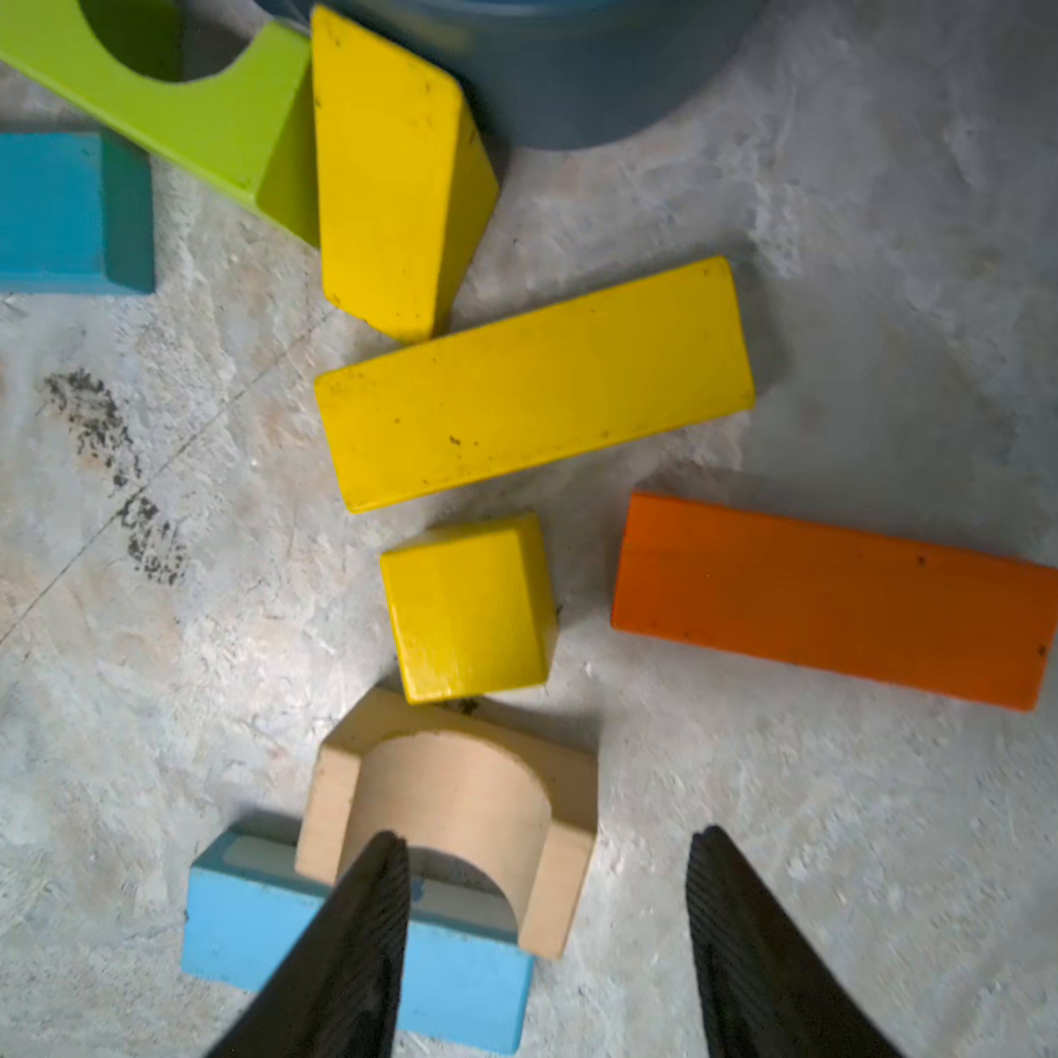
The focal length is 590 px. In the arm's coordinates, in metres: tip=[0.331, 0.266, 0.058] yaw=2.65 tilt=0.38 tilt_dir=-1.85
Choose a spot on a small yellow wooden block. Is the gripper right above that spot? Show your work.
Small yellow wooden block: at (469, 592)
Spot straight below the gripper: (548, 723)
Offset right in the picture ~ -0.015 m
Offset up in the picture ~ 0.036 m
Picture right, in the arm's axes = (cos(yaw), sin(yaw)) = (cos(2.65), sin(2.65)) = (-0.882, 0.472)
Picture up, in the arm's axes = (-sin(yaw), cos(yaw)) = (-0.472, -0.882)
Move = offset right * picture right + offset up * picture up = -0.015 * (-0.882, 0.472) + 0.036 * (-0.472, -0.882) = (-0.004, -0.039) m
Goal = tip + move = (0.331, 0.266) + (-0.004, -0.039) = (0.327, 0.227) m
Distance to move = sqrt((-0.004)**2 + (-0.039)**2) = 0.039 m
Lined up (within 0.02 m)? 0.039 >= 0.02, so no
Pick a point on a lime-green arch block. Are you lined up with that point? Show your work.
Lime-green arch block: at (228, 122)
Spot straight below the gripper: (548, 723)
Offset right in the picture ~ -0.059 m
Offset up in the picture ~ 0.119 m
Picture right, in the arm's axes = (cos(yaw), sin(yaw)) = (cos(2.65), sin(2.65)) = (-0.882, 0.472)
Picture up, in the arm's axes = (-sin(yaw), cos(yaw)) = (-0.472, -0.882)
Move = offset right * picture right + offset up * picture up = -0.059 * (-0.882, 0.472) + 0.119 * (-0.472, -0.882) = (-0.004, -0.133) m
Goal = tip + move = (0.331, 0.266) + (-0.004, -0.133) = (0.327, 0.133) m
Distance to move = sqrt((-0.004)**2 + (-0.133)**2) = 0.133 m
Lined up (within 0.02 m)? 0.133 >= 0.02, so no
